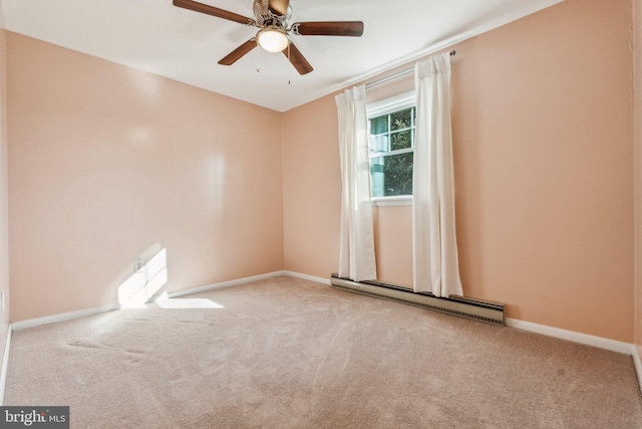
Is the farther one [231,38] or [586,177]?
[231,38]

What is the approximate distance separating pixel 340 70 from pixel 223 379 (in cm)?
311

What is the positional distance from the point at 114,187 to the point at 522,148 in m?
3.77

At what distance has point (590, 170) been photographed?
79.7 inches

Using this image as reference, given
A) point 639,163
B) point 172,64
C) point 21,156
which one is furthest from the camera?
point 172,64

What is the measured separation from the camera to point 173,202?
3381mm

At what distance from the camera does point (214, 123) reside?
12.2ft

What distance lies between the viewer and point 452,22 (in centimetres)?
242

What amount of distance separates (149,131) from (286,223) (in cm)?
214

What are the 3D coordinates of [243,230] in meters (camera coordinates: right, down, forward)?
(-1.09, 0.22, 4.04)

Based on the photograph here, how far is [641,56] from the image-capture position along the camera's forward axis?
1.64m

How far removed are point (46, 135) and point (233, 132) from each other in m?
1.88

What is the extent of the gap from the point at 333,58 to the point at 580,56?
2.01 metres

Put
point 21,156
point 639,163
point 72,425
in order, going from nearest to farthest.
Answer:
1. point 72,425
2. point 639,163
3. point 21,156

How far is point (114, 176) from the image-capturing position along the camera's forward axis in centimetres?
295

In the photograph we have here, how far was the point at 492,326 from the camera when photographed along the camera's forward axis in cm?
237

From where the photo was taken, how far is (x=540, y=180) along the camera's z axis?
2225mm

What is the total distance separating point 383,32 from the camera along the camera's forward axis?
8.38ft

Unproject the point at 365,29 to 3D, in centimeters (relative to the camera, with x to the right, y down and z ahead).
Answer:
(39, -160, 251)

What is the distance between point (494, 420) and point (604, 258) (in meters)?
1.47

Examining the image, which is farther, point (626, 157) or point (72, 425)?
point (626, 157)

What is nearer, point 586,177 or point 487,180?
point 586,177

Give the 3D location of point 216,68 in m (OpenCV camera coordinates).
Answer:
(-1.13, -1.57, 3.12)
